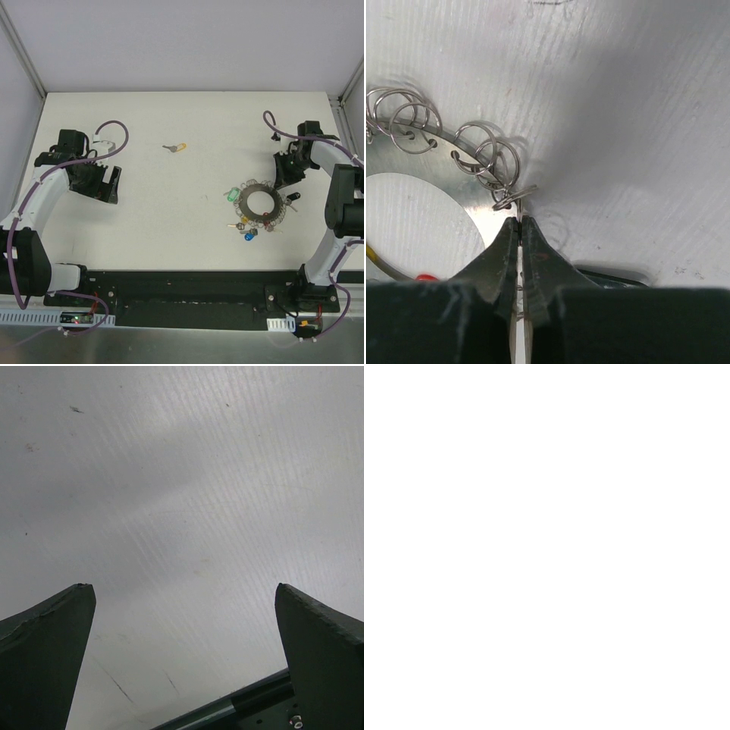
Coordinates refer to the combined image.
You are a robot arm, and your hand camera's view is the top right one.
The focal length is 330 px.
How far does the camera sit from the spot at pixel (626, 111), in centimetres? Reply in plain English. About 12.9 cm from the camera.
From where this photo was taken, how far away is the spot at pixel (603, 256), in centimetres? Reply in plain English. That's 16.7 cm.
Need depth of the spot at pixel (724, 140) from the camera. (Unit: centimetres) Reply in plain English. Around 12.8 cm.
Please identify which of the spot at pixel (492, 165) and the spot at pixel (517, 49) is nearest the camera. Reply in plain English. Should be the spot at pixel (517, 49).
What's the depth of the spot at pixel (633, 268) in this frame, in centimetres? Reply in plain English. Around 16.7 cm.
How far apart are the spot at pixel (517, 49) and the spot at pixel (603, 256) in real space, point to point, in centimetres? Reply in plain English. I get 10.5 cm.
